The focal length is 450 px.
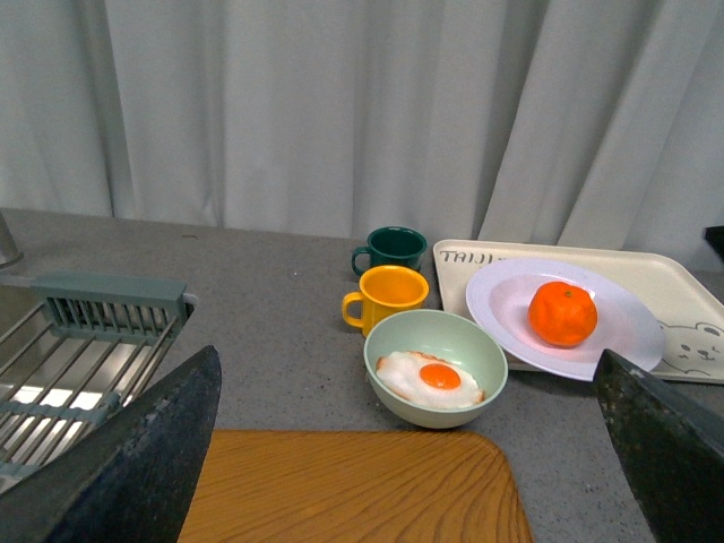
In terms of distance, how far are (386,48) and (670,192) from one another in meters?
0.451

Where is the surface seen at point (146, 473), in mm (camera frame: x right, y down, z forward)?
(-34, 31, 71)

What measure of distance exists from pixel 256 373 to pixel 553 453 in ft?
0.968

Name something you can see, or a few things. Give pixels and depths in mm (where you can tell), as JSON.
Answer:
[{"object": "dark green mug", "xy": [395, 248]}, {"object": "yellow mug", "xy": [386, 298]}, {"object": "pale green bowl", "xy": [390, 339], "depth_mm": 461}]

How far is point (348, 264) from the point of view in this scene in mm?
659

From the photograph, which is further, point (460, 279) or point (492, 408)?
point (460, 279)

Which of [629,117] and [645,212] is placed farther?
[645,212]

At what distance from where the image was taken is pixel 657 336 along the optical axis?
1.668 ft

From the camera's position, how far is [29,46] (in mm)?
597

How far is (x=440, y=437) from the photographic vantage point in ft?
1.302

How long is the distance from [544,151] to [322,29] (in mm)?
329

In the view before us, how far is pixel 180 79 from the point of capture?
0.607m

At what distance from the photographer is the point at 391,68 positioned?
58.1cm

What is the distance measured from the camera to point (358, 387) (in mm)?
458

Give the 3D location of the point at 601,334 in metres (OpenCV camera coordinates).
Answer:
(0.291, 0.068, 0.543)

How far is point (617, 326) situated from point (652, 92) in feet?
0.962

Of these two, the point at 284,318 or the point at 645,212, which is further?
the point at 645,212

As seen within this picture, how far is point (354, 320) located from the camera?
51.2 cm
